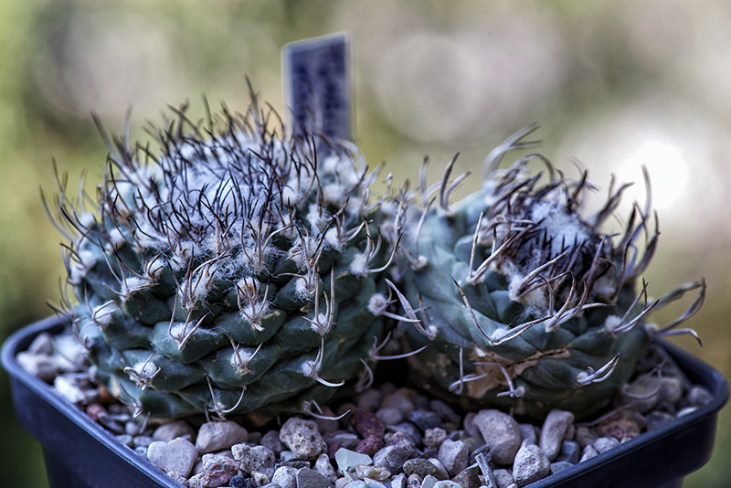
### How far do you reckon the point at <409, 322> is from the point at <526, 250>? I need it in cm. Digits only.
2.1

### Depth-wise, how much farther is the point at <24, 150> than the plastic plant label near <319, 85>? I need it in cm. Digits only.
4.4

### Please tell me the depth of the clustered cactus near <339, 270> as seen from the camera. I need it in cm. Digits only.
15.0

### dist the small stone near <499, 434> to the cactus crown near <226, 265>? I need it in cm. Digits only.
4.7

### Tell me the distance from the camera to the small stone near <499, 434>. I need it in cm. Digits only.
15.4

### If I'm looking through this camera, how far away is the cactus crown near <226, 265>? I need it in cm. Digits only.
14.6

